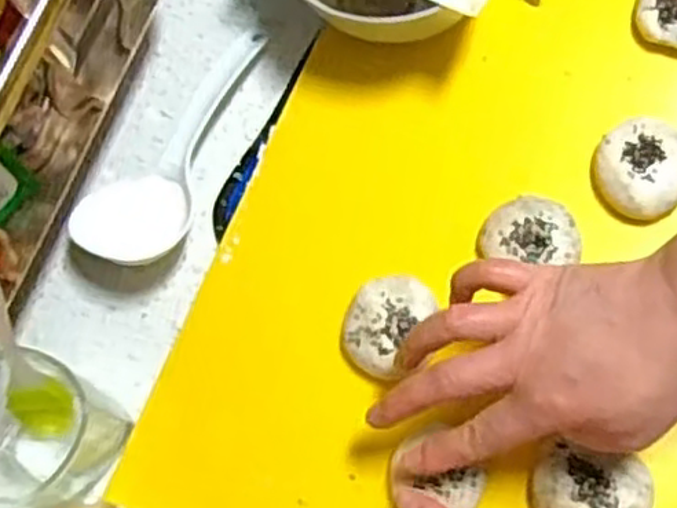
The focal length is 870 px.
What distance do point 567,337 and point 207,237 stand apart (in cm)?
24.6

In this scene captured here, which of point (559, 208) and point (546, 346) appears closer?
point (546, 346)

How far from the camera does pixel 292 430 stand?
49.2cm

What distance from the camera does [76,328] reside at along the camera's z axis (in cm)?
55.1

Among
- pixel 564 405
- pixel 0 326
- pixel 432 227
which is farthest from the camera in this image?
pixel 432 227

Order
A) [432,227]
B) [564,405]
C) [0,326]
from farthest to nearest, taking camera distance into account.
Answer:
[432,227] > [0,326] > [564,405]

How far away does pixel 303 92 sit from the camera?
1.771 feet

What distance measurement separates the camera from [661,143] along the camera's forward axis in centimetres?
48.0

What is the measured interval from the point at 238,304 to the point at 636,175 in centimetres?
23.9

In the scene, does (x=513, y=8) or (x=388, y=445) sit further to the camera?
(x=513, y=8)

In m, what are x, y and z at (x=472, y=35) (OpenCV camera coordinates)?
(0.085, -0.138, 0.535)

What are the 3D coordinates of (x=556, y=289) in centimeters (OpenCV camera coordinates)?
(10.5, 1.7, 41.1)

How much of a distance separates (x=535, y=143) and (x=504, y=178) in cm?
2.9

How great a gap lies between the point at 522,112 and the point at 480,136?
30mm

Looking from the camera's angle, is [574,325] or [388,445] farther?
[388,445]

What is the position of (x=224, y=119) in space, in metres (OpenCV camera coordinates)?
(-0.071, -0.087, 0.566)

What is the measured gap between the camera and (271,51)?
1.890ft

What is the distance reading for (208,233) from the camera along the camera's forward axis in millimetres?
552

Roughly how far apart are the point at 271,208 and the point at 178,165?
66 mm

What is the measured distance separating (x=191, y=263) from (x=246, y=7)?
0.178 metres

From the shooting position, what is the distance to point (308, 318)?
509 millimetres

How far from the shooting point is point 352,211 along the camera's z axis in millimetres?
521

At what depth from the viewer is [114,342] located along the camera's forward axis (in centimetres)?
54.3
